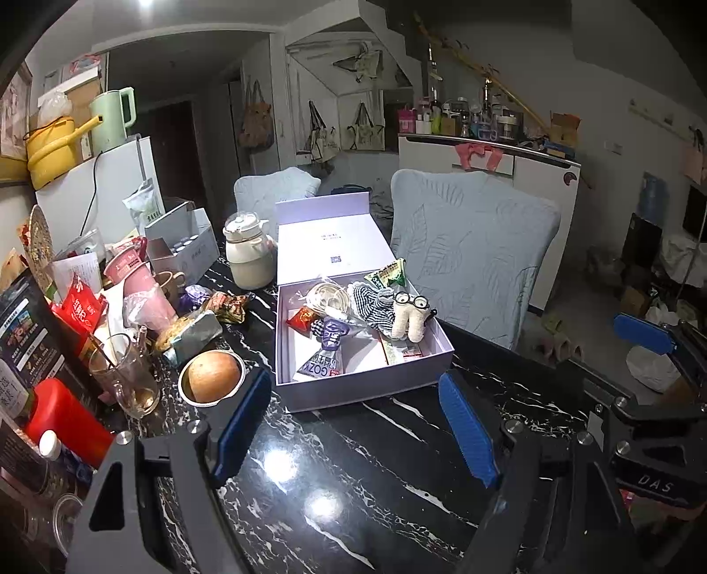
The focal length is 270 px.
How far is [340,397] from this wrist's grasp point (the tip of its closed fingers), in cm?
20.8

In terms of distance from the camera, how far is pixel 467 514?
194mm

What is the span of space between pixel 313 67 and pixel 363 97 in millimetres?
633

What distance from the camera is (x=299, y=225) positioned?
60.5 cm

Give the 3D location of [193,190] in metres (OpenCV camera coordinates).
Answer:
(-2.206, -1.503, 3.080)

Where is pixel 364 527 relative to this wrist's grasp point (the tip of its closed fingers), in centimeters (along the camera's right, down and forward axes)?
(1.2, 19.2, 6.7)

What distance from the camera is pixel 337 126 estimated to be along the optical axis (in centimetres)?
202.1

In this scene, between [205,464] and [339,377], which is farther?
[339,377]

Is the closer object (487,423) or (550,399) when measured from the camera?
(487,423)

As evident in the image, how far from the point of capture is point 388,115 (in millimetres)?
2258

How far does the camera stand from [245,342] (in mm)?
433

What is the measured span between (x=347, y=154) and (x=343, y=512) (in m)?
2.508

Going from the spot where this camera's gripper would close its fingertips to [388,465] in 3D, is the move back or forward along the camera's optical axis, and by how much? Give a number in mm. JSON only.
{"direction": "forward", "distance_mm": 126}

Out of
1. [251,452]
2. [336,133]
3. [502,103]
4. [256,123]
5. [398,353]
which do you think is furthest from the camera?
[336,133]

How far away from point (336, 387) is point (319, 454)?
8.3 centimetres

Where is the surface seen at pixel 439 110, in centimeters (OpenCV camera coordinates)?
(56.6, -123.5, 139.5)

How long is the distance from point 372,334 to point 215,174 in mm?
3588

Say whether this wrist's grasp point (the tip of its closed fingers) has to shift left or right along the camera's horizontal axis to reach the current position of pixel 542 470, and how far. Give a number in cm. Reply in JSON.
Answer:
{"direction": "right", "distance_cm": 6.0}

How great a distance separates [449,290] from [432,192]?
10.02 inches

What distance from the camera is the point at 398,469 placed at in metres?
0.252

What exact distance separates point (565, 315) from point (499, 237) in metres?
1.431

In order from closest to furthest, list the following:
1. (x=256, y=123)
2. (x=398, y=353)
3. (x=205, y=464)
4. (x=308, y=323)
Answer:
(x=205, y=464) < (x=398, y=353) < (x=308, y=323) < (x=256, y=123)

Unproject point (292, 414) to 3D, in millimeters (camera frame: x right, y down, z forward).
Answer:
(-77, 148, 318)

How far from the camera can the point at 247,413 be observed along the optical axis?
8.8cm

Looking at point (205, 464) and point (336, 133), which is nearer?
point (205, 464)

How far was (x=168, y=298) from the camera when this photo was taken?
0.483 metres

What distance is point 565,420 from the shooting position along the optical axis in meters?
0.257
